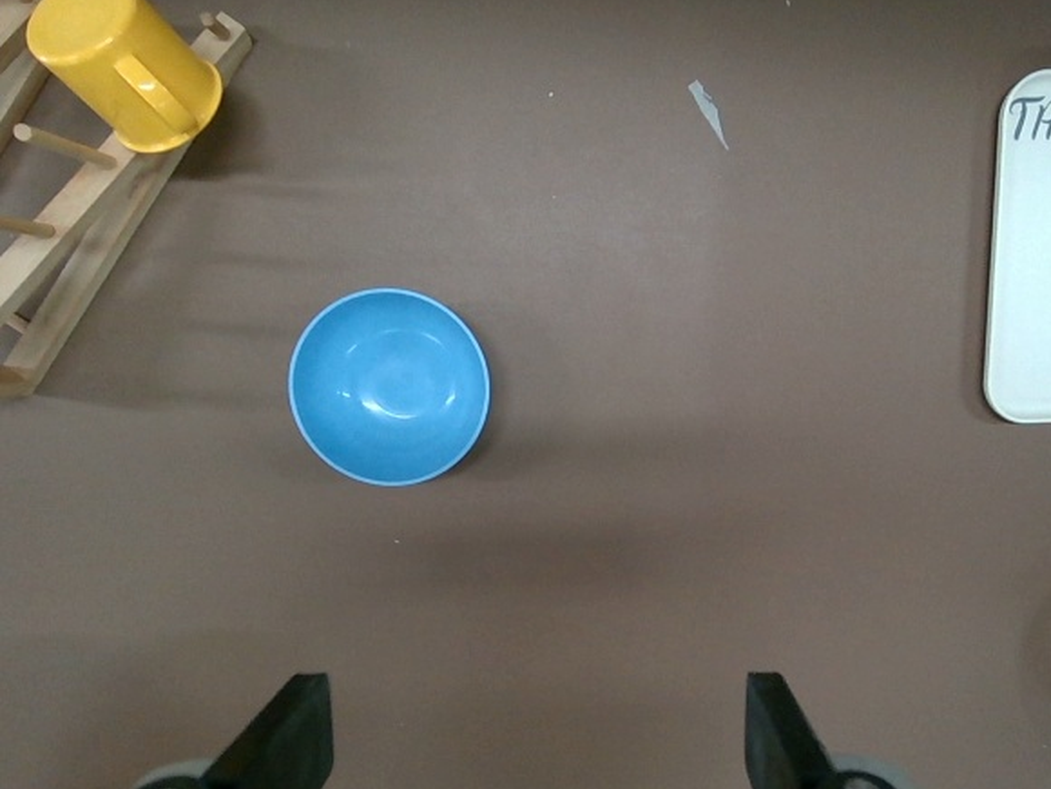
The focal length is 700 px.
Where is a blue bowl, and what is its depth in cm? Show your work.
Pixel: (388, 369)
Opposite edges: (289, 387), (488, 387)
Apparent span = 488 − 289 = 199 px
Real span ≈ 13.5 cm
Distance from the camera = focal length × real span / apparent span = 700 × 13.5 / 199 = 47.5 cm
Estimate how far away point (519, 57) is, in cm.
49.9
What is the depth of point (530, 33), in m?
0.498
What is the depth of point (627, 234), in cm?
52.1
